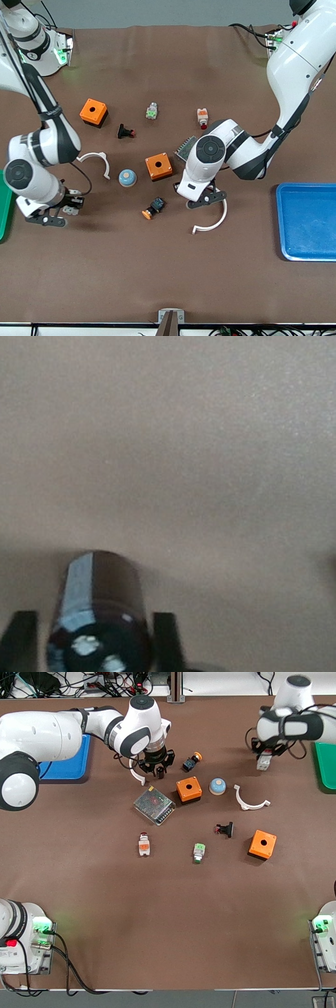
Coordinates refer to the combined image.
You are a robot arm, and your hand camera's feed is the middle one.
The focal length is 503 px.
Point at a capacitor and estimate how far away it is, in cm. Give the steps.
Location: (94, 619)
Endpoints: (52, 626), (147, 626)
Size in the image = 147 − 52 = 95 px
True size ≈ 2.6 cm
Depth = focal length × true size ÷ size in the image = 503 × 2.6 ÷ 95 = 13.8 cm
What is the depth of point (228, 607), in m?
0.188
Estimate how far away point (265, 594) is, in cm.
18.9
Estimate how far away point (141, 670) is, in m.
0.136
